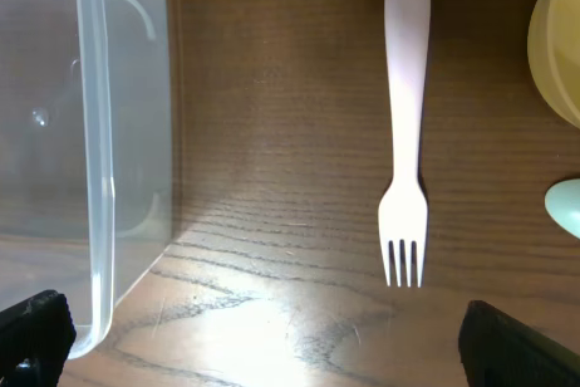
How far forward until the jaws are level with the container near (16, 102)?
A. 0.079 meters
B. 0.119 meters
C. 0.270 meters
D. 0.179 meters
D. 0.179 meters
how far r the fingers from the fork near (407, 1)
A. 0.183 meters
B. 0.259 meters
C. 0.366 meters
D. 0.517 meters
A. 0.183 meters
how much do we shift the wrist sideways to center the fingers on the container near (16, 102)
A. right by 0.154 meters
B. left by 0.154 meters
B. left by 0.154 meters
